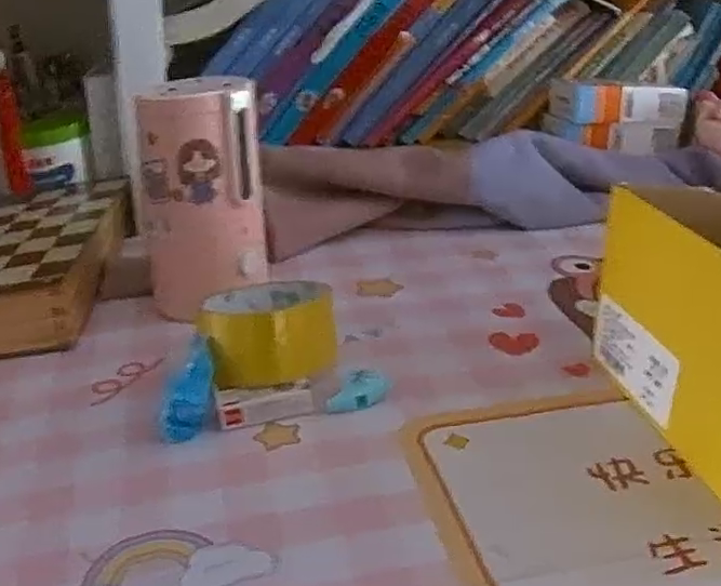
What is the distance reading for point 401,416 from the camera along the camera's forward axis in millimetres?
462

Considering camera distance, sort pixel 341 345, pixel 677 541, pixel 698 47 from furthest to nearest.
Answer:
pixel 698 47 → pixel 341 345 → pixel 677 541

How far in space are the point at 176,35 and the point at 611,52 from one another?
1.531ft

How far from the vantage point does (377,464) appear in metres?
0.420

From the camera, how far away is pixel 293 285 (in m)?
0.539

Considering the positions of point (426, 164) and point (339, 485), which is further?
point (426, 164)

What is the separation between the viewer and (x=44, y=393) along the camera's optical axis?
50.8 centimetres

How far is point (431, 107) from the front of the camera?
865 mm

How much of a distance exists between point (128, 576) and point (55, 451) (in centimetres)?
12.7

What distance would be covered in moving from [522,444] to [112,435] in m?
0.238

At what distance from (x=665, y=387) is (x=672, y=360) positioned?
0.018 metres

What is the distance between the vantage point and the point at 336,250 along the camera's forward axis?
27.75 inches

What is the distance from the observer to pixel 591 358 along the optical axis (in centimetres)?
51.9

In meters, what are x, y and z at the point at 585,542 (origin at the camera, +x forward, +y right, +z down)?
(0.356, 0.105, 0.116)

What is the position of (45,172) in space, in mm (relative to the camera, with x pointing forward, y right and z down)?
(793, -326, -137)

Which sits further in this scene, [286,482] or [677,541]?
[286,482]

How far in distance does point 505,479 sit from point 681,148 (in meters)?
0.582

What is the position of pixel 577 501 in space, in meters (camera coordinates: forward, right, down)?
(0.384, 0.109, 0.103)

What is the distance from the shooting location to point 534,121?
874 millimetres

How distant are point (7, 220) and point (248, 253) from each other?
0.285 m

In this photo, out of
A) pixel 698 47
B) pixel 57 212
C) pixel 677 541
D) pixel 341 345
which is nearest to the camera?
pixel 677 541

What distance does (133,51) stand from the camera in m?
0.701
